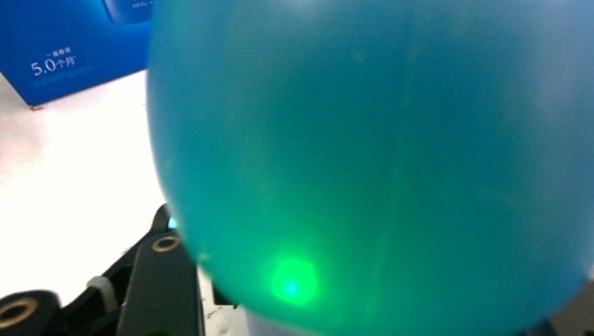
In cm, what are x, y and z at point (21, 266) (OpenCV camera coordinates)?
(-15.7, 5.7, 17.3)

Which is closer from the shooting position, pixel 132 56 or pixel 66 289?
pixel 66 289

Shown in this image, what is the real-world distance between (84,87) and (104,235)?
0.17 metres

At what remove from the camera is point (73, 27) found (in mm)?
252

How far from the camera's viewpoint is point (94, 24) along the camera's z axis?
0.26 m

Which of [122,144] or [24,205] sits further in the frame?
[122,144]

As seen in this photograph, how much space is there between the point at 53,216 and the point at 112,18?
17.8 cm

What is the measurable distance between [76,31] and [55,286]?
0.21 meters

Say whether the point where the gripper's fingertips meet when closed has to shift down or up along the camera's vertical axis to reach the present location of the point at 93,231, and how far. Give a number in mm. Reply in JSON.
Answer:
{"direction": "down", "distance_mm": 33}

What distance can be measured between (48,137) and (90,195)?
3.24 inches

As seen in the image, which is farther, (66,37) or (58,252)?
(66,37)

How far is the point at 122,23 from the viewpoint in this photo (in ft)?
0.90

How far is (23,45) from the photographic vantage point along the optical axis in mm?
239

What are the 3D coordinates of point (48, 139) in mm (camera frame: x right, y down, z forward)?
(-199, -23, 242)

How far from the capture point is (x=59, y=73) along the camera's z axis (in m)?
0.26

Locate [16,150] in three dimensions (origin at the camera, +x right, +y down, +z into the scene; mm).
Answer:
(-217, -13, 234)

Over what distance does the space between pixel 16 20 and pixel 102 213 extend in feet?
0.55

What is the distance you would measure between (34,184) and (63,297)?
0.321 feet

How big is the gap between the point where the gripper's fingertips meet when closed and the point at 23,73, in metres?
0.28

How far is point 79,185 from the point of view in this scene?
0.21m

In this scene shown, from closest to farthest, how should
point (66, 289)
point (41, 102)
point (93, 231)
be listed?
point (66, 289) < point (93, 231) < point (41, 102)

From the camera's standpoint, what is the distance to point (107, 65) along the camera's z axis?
11.21 inches

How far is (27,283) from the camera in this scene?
16.7 centimetres

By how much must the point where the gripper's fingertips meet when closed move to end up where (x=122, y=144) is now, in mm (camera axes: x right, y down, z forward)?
(-146, -24, 126)

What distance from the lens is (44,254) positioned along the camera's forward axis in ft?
0.58

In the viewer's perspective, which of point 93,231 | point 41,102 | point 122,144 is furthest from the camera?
point 41,102
